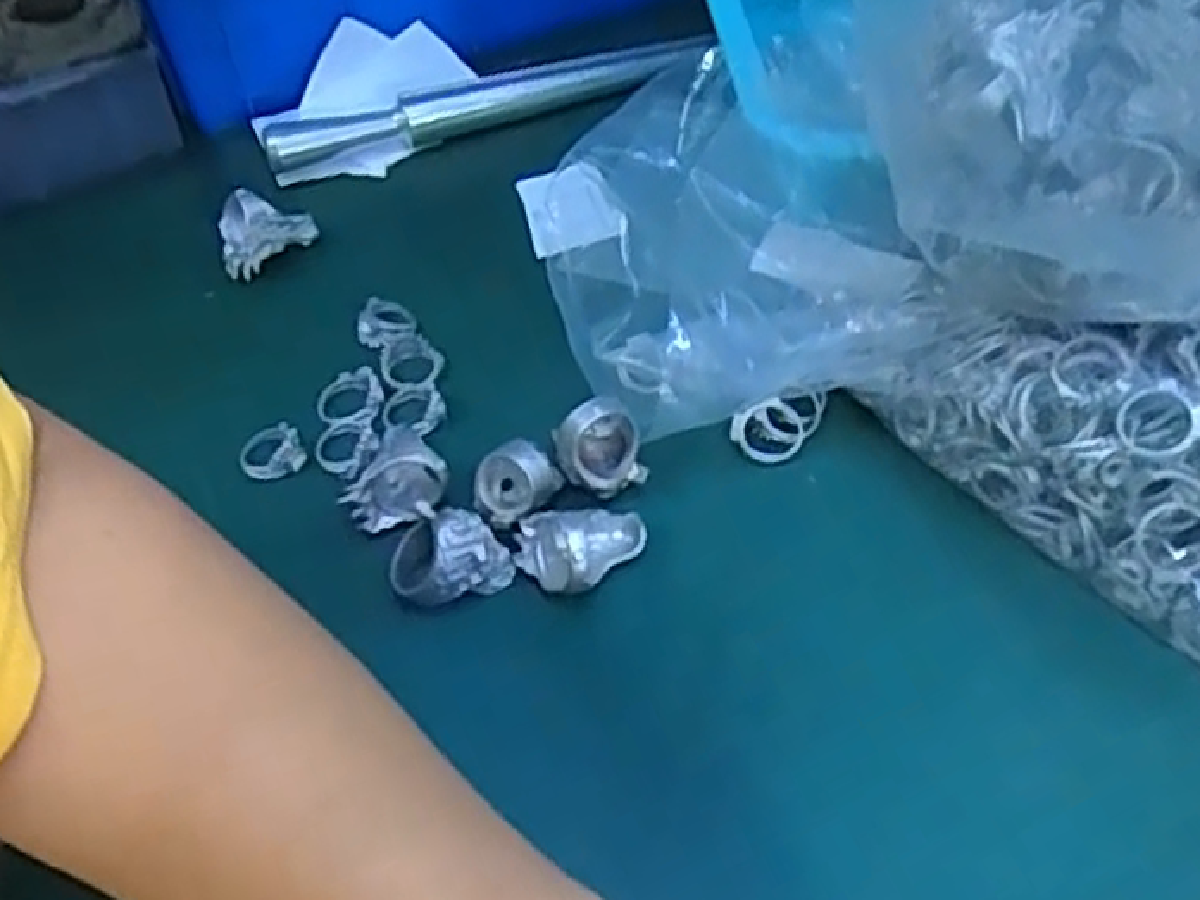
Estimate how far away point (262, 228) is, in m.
0.438
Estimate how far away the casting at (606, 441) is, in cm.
36.7
